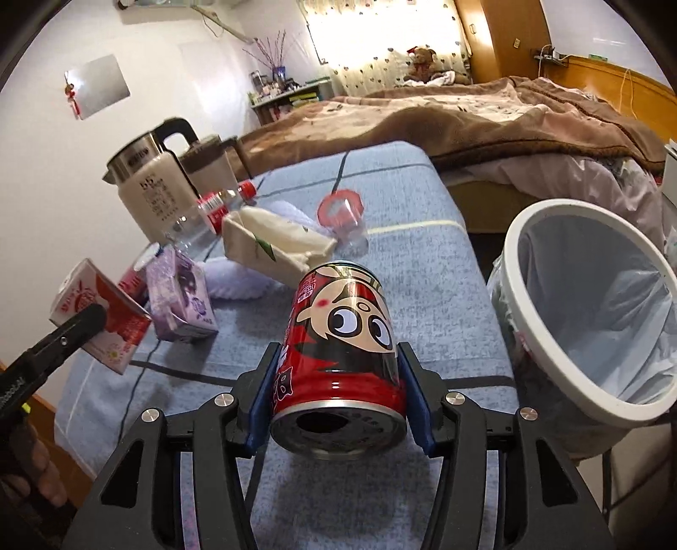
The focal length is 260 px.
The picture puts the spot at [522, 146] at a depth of 412mm.
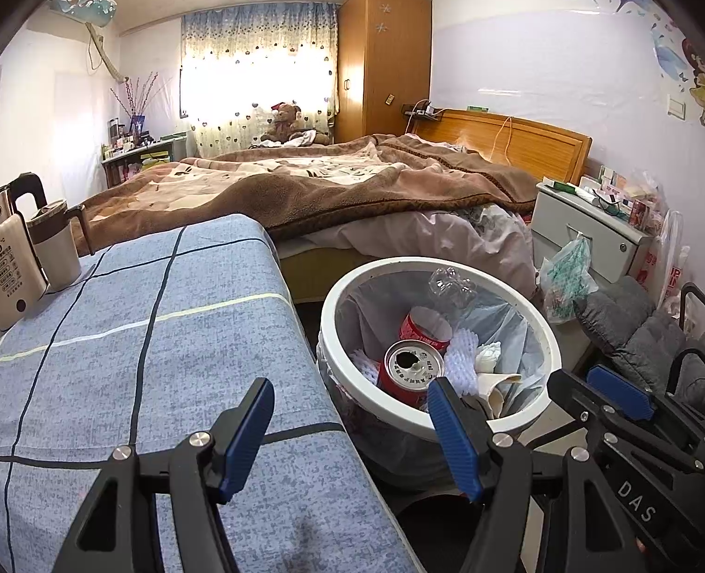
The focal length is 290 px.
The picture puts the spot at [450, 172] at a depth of 1133mm.
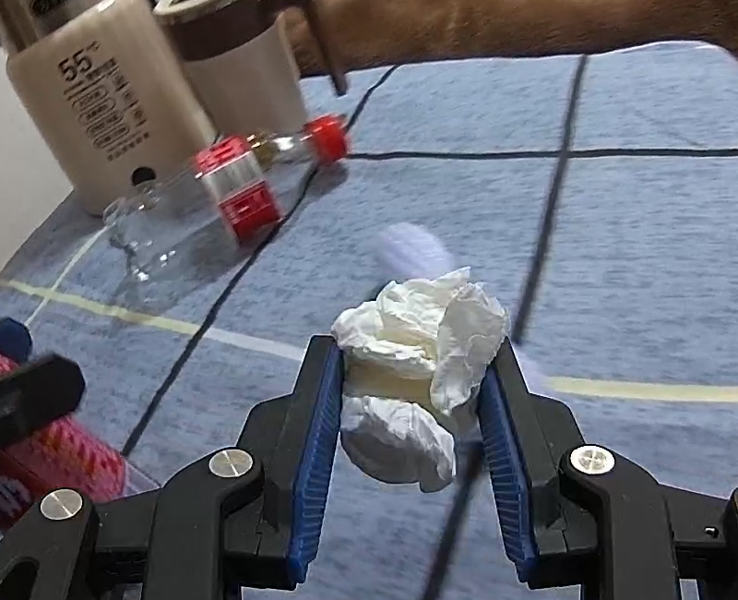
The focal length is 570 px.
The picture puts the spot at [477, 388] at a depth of 108mm.
